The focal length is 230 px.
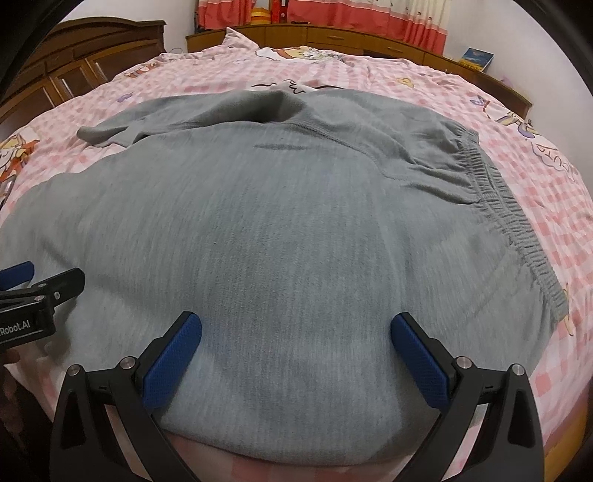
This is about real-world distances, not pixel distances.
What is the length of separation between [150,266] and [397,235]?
136 millimetres

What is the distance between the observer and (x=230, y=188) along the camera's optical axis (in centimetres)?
12.2

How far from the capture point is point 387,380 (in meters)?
0.085

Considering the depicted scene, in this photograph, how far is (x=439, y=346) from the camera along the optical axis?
7.2 cm

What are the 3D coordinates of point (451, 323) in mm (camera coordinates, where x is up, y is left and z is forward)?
(-40, -82, 97)

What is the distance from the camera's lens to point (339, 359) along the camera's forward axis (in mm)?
90

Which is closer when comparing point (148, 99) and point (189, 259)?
point (189, 259)

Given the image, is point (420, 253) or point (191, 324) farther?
point (420, 253)

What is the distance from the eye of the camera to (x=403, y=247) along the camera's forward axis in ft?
0.393

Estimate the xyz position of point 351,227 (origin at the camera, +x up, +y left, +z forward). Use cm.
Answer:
(1.1, -2.9, 11.8)

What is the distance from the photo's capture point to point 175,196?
0.386 feet

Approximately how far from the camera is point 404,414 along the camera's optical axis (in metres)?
0.075

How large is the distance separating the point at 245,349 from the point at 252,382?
0.60 inches

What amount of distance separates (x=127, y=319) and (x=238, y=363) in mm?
62

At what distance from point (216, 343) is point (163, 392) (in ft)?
0.115

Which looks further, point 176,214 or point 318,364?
point 176,214

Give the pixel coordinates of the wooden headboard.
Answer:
[334,37]

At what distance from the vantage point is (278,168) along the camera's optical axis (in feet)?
0.439
